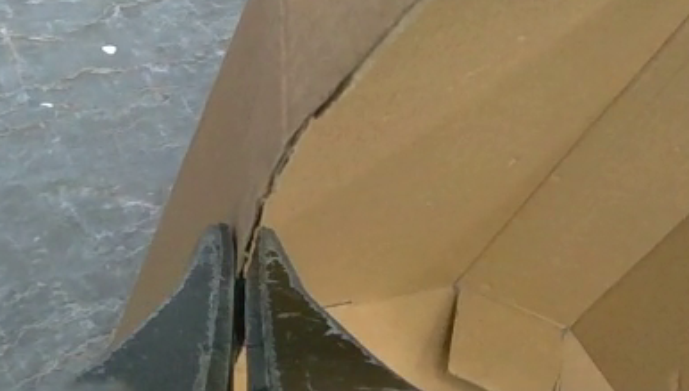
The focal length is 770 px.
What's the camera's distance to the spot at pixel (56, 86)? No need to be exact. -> 38 centimeters.
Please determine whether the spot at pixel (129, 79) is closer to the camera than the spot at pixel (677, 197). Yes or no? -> No.
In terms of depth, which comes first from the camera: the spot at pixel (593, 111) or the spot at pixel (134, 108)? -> The spot at pixel (593, 111).
